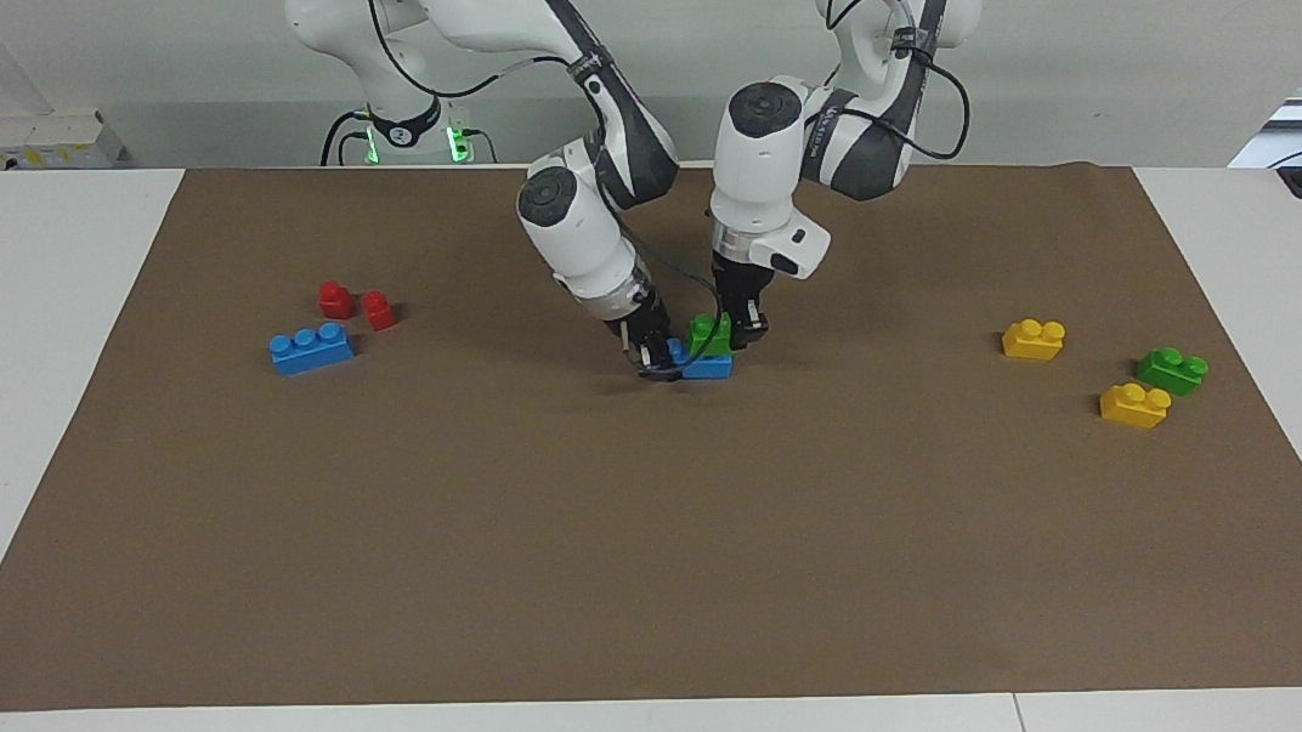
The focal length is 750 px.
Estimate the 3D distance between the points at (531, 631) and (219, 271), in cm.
70.9
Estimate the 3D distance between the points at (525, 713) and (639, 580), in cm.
17.9
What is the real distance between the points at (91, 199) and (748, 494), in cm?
110.8
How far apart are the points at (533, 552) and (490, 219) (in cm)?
53.7
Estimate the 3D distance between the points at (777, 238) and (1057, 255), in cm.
60.9
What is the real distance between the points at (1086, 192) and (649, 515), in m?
0.906
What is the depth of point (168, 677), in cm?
78.7
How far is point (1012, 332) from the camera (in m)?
1.047
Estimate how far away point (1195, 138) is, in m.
2.123
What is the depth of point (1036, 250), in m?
1.148
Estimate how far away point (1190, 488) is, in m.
0.932
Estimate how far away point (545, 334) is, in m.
1.047
